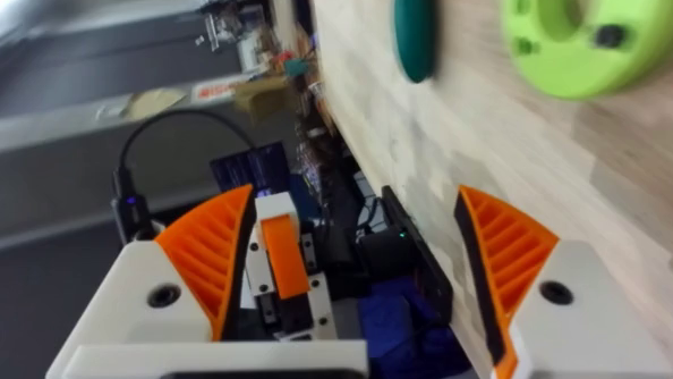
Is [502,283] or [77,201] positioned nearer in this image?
[502,283]

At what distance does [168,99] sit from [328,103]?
3.537 metres

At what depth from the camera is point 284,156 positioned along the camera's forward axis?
2.262 meters

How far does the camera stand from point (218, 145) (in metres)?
3.783

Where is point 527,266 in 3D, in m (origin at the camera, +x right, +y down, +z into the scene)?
(0.058, 0.023, 0.125)

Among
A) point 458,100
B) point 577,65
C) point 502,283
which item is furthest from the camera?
point 458,100

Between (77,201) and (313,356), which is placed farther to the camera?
(77,201)

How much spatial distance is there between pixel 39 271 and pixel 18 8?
299.6cm

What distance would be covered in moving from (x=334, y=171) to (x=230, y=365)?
2.984 feet

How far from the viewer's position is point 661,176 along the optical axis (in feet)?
0.544

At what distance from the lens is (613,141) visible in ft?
0.608

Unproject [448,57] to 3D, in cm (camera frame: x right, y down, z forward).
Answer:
(8.8, -10.4, 32.1)

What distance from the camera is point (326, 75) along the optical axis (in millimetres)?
863

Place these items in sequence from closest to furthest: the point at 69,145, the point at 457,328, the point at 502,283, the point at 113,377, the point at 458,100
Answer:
1. the point at 113,377
2. the point at 502,283
3. the point at 458,100
4. the point at 457,328
5. the point at 69,145

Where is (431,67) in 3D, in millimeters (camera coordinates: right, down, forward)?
(80, -103, 345)

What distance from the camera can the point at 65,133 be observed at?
142.19 inches

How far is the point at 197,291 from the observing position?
123 millimetres

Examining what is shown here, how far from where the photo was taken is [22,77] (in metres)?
4.325

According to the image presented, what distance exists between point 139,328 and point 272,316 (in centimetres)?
28.2

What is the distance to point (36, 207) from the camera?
12.085ft

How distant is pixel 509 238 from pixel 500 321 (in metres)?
0.036

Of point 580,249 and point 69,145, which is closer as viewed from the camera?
point 580,249

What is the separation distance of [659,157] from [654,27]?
2.16 inches
